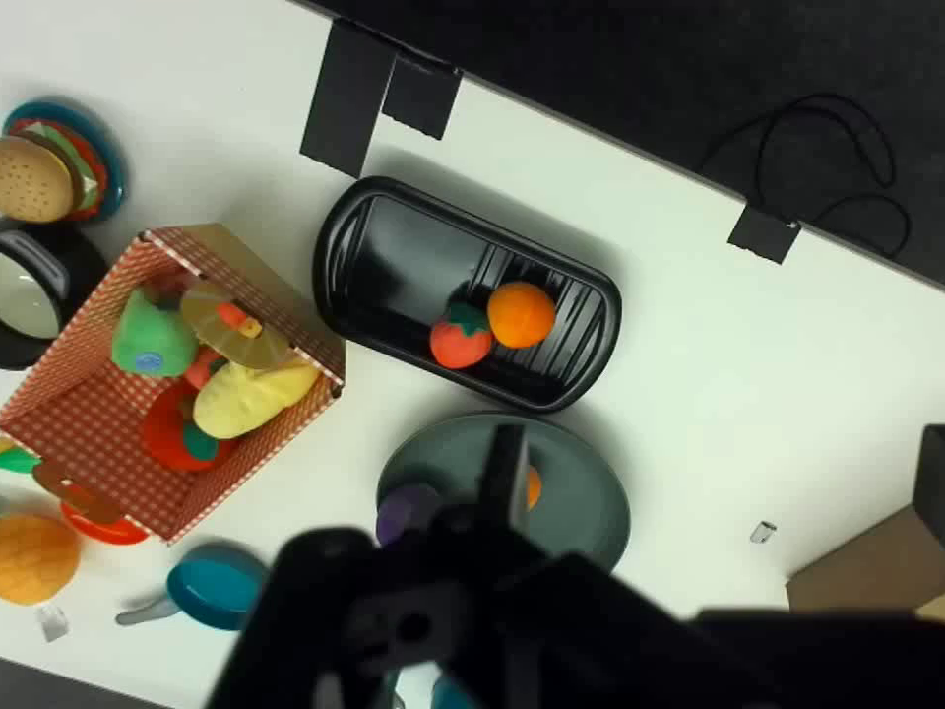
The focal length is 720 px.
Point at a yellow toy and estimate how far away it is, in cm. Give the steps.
Location: (246, 395)
Edges: (197, 426), (299, 357)
Apparent size = √((299 - 197)² + (426 - 357)²) = 123 px
Real size ≈ 10.6 cm
Distance = focal length × real size / apparent size = 720 × 10.6 / 123 = 62.0 cm
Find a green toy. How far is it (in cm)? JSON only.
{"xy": [155, 338], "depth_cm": 57.1}
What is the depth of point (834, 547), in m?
0.748
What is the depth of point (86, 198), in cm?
56.9
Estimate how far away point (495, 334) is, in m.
0.602
